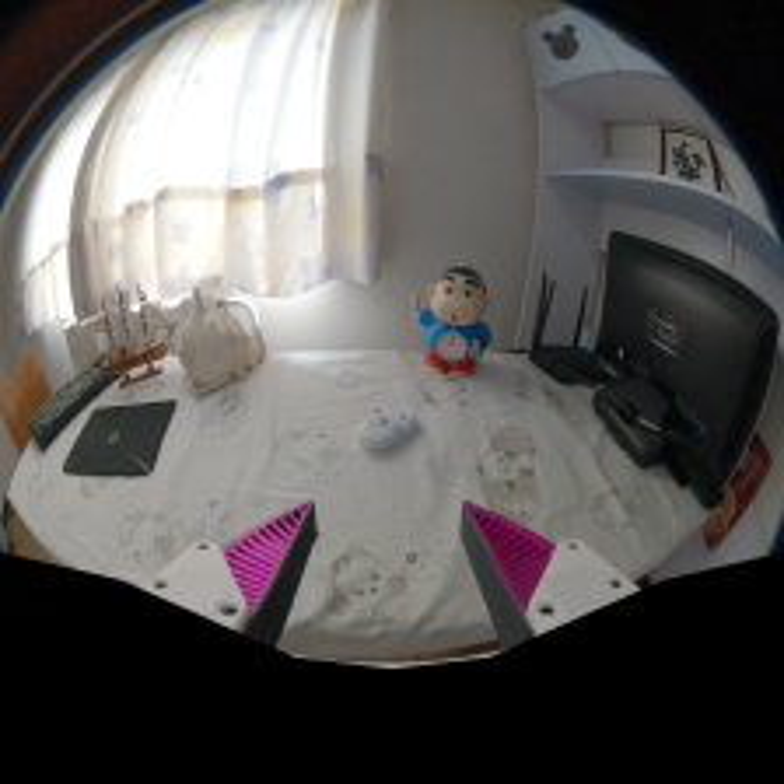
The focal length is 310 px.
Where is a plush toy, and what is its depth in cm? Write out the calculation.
Position in the image: (460, 334)
Endpoints: (448, 267), (457, 372)
Span in the image = √((457 - 448)² + (372 - 267)²) = 105 px
True span ≈ 21.6 cm
Depth = focal length × true span / span in the image = 310 × 21.6 / 105 = 63.8 cm
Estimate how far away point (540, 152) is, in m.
0.611
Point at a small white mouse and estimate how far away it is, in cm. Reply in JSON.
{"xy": [386, 428], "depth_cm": 44.7}
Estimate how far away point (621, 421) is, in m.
0.452
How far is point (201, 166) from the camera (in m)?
0.555
